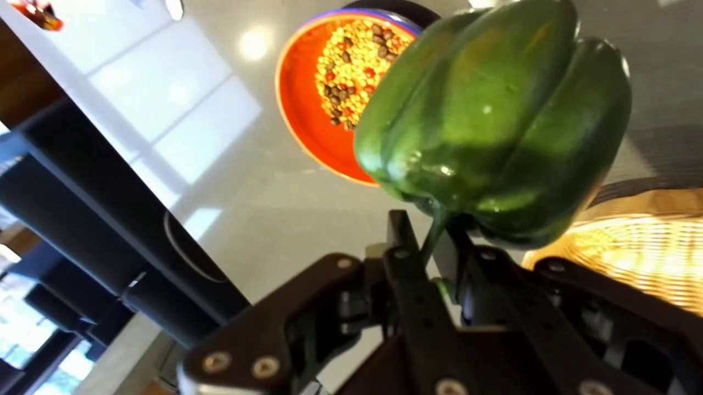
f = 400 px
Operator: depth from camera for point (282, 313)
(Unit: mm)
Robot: approximately 97 mm
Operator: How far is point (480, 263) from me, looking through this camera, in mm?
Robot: approximately 123 mm
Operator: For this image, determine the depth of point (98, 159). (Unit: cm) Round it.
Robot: approximately 120 cm
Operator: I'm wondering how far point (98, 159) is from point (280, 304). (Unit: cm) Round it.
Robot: approximately 134 cm
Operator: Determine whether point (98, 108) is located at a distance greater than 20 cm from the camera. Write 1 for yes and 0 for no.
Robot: 1
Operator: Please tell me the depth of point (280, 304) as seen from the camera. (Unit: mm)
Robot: approximately 101 mm
